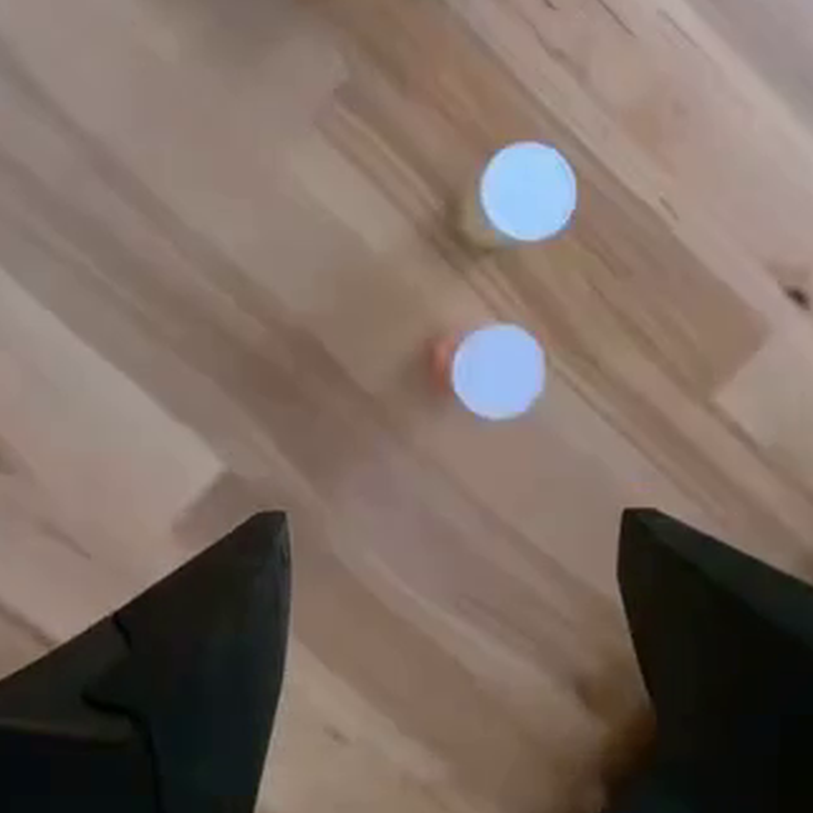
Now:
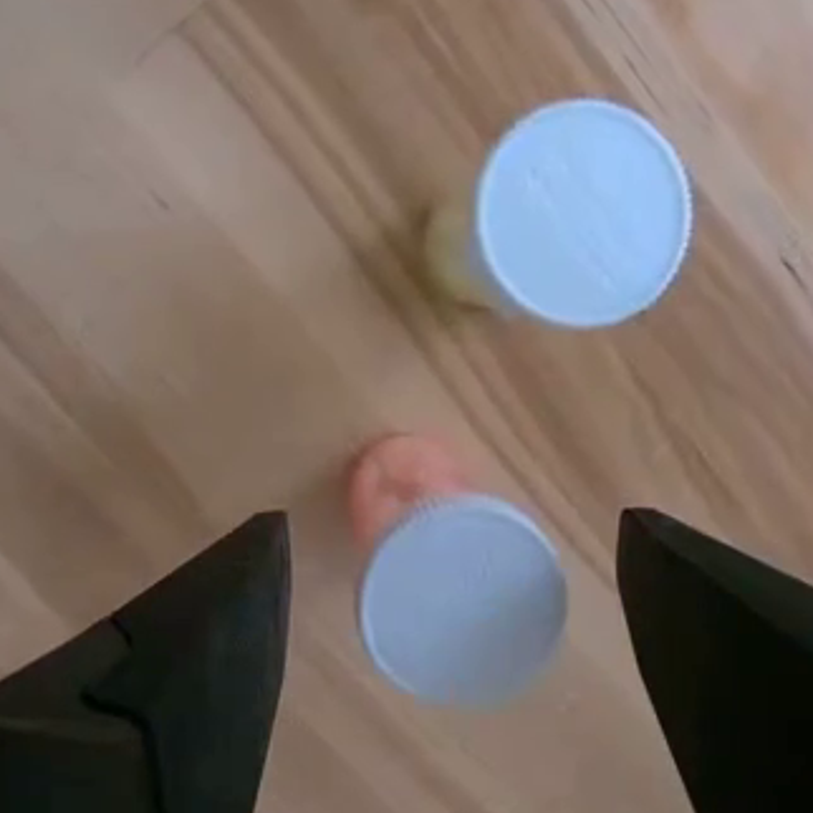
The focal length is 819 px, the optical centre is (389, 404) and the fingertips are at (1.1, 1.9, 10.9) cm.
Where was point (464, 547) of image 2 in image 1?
[497, 338]
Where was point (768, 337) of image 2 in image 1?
[659, 246]
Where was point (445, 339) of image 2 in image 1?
[475, 269]
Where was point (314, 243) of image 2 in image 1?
[397, 227]
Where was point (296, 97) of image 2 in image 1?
[380, 151]
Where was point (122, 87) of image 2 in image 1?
[285, 156]
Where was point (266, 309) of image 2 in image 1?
[374, 264]
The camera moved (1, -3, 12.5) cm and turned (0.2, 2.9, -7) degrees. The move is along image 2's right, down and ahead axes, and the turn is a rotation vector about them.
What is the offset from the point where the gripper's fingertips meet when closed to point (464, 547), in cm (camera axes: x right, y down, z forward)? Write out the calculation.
Match in image 1: (497, 338)
Lens distortion: small
With the camera's turn undone = (497, 338) rotated by (-0.2, -2.9, 7) degrees = (462, 352)
Disparity in y = 352 - 547 = -195 px
Pixels from centre = 352 - 404 = -52 px
Depth = (focal length * move down - pixels from centre * move ahead) / disparity = (819 * (-3) - (-52) * 12.5) / (-195) = (-2457 - (-650)) / (-195) = -1807 / (-195) = 9.3 cm
Right of the camera = (x - centre x) * depth / focal length = (464 - 389) * 9.3 / 819 = 0.9 cm
Down from the camera = (y - centre y) * depth / focal length = (547 - 404) * 9.3 / 819 = 1.6 cm
From the fingertips = (right, down, depth) - fingertips = (0.9, 1.6, 9.3) - (1.1, 1.9, 10.9) = (-0.2, -0.3, -1.6) cm
If I closed now, would that point be between the fingertips? yes
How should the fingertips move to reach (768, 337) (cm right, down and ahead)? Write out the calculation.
Match in image 1: (659, 246)
Lens distortion: small
With the camera's turn undone = (659, 246) rotated by (-0.2, -2.9, 7) degrees = (630, 282)
Disparity in x = 630 - 768 = -138 px
Pixels from centre = 630 - 389 = 241 px
Depth = (focal length * move right - pixels from centre * move ahead) / disparity = (819 * 1 - 241 * 12.5) / (-138) = (819 - 3012.5) / (-138) = -2193.5 / (-138) = 15.9 cm
Right of the camera = (x - centre x) * depth / focal length = (768 - 389) * 15.9 / 819 = 7.4 cm
Down from the camera = (y - centre y) * depth / focal length = (337 - 404) * 15.9 / 819 = -1.3 cm
From the fingertips = (right, down, depth) - fingertips = (7.4, -1.3, 15.9) - (1.1, 1.9, 10.9) = (6.3, -3.2, 5.0) cm
If I closed now, would that point be between the fingertips? no
